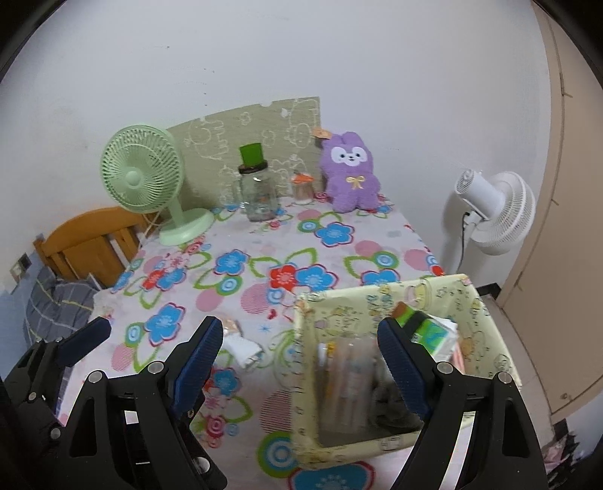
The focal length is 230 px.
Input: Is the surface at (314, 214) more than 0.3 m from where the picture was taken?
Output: yes
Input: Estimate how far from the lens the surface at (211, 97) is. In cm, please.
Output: Roughly 48.1 cm.
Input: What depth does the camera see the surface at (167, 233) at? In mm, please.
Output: It's about 557 mm away.
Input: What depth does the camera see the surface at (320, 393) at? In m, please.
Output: I'd say 0.217 m.
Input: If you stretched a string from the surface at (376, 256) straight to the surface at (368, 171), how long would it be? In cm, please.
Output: Just about 24.3 cm.
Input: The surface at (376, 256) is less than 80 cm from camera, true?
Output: yes
